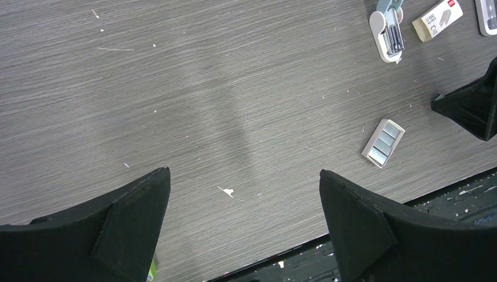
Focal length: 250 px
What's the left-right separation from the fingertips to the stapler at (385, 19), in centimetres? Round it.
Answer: Roughly 17 cm right for the stapler at (385, 19).
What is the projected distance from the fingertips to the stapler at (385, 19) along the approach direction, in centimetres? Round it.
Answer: About 22 cm, forward only.
